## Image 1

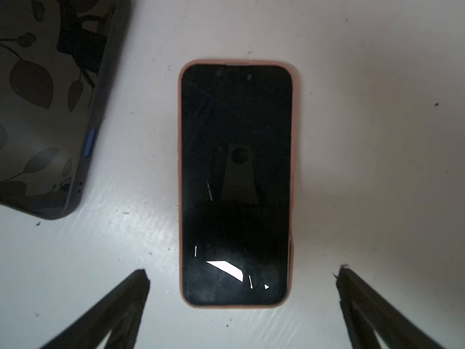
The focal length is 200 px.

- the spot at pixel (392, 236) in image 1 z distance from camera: 13.7 centimeters.
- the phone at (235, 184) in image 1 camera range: 13.0 centimeters.
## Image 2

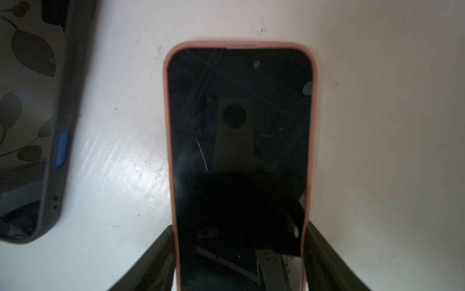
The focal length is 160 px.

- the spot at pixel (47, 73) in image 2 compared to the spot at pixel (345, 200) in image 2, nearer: The spot at pixel (47, 73) in image 2.
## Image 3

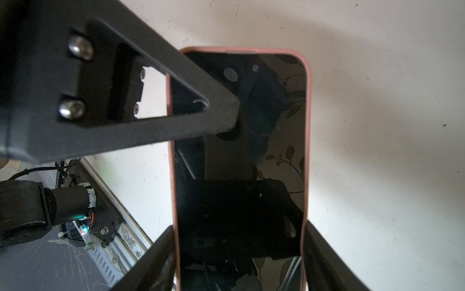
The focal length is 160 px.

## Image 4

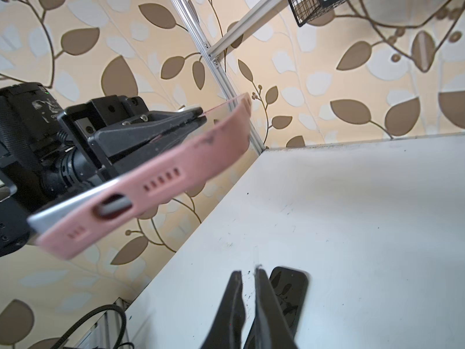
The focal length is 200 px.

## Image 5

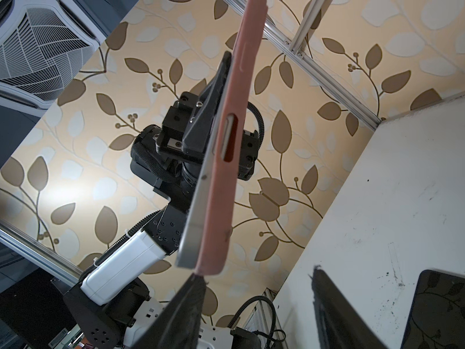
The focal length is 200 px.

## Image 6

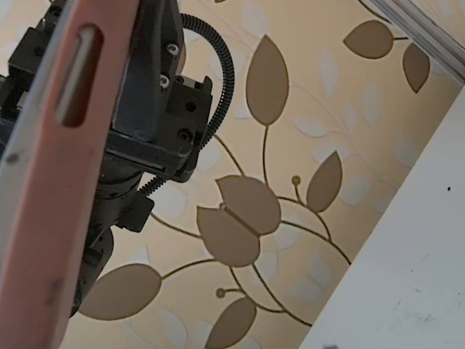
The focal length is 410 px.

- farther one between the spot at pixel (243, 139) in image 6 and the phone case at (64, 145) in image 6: The spot at pixel (243, 139) in image 6.
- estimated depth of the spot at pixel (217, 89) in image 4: 80.8 centimeters.
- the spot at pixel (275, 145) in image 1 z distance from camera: 12.8 centimeters.
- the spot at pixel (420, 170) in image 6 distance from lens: 69.4 centimeters.
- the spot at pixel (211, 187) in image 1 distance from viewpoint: 13.0 centimeters.
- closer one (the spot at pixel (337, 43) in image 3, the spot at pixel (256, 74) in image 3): The spot at pixel (256, 74) in image 3.
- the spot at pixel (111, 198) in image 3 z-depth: 33.3 centimeters.
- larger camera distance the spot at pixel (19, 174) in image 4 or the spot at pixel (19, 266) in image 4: The spot at pixel (19, 266) in image 4.
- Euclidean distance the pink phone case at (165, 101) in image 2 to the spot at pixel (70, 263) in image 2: 10.6 centimeters.
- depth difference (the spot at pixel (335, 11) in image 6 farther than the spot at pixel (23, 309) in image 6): 69.8 centimeters.
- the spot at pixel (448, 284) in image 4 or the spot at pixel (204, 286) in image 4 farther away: The spot at pixel (204, 286) in image 4.
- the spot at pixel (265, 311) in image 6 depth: 75.4 centimeters.
